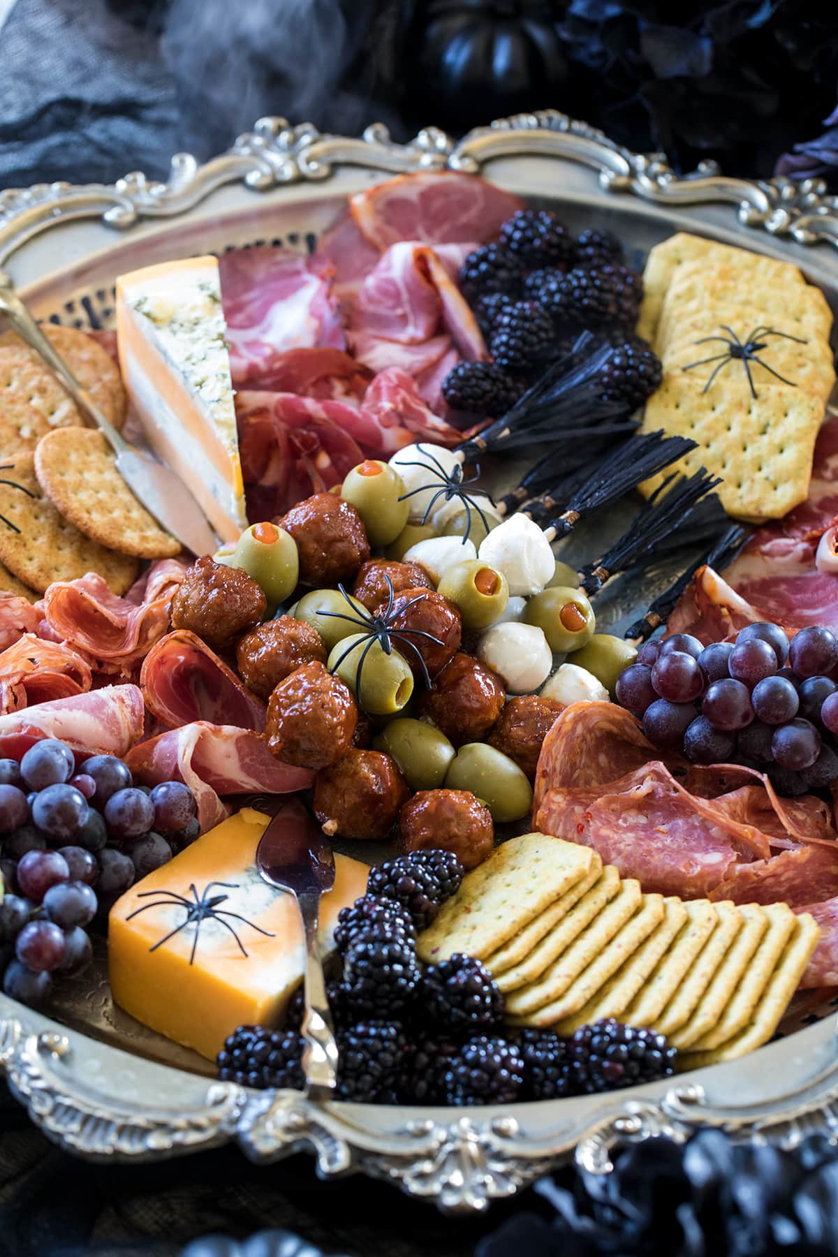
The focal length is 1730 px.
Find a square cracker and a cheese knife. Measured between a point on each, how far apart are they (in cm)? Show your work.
Square cracker: pixel (740, 440), depth ≈ 78.7 cm
Cheese knife: pixel (306, 884), depth ≈ 59.9 cm
Gap across the image ≈ 25.4 cm
Depth gap = 78.7 - 59.9 = 18.8 cm
Distance = √(gap across the image² + depth gap²) = √(25.4² + 18.8²) = 31.6 cm
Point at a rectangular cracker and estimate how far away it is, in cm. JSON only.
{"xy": [505, 895], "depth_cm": 59.4}
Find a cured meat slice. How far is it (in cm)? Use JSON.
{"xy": [214, 766], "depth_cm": 63.7}
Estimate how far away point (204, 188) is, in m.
0.879
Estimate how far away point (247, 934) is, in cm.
58.2
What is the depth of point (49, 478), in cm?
73.1
